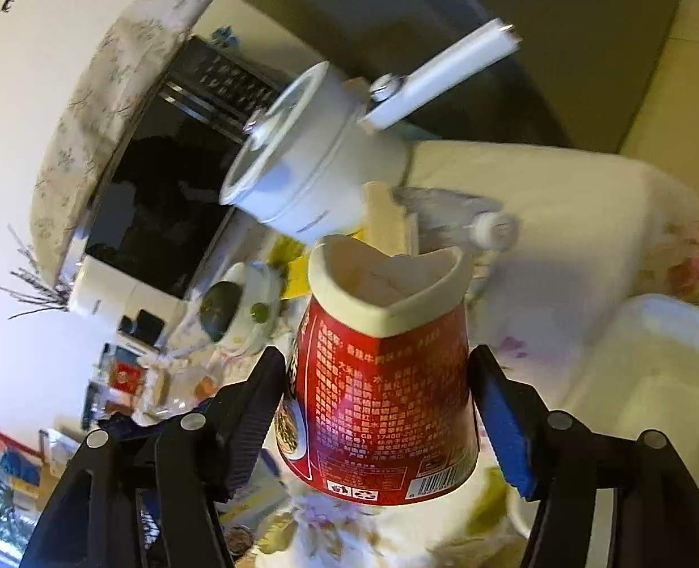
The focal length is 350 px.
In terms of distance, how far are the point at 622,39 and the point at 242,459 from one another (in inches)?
28.64

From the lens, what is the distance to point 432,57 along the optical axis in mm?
452

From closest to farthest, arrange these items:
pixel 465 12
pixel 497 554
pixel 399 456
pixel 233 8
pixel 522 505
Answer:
pixel 399 456 < pixel 522 505 < pixel 497 554 < pixel 465 12 < pixel 233 8

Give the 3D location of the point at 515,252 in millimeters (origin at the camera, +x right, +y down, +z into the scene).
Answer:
(143, -26, 277)

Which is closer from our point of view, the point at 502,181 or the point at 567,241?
the point at 567,241

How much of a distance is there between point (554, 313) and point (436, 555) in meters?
0.224

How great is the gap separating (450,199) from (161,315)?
724 millimetres

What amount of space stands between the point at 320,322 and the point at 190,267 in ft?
2.062

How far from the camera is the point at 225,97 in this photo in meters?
0.507

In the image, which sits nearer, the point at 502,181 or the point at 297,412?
the point at 297,412

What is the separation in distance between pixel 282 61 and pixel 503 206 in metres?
0.749

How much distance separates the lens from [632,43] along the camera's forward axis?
1.174 feet

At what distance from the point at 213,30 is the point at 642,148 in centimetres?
98.5

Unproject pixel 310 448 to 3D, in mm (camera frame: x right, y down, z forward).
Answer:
(-13, 54, 104)

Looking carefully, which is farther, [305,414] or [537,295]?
[537,295]

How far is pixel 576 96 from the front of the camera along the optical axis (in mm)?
371

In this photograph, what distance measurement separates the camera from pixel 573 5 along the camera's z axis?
29.5cm

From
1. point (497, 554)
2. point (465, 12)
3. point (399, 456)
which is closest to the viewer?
point (399, 456)

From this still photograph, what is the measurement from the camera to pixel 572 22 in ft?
1.015

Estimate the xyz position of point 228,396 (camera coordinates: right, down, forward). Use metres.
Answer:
(-0.034, 0.031, 0.089)

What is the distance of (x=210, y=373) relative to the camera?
0.671m

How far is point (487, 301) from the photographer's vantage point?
0.282 metres

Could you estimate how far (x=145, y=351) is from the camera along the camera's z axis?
2.319 feet
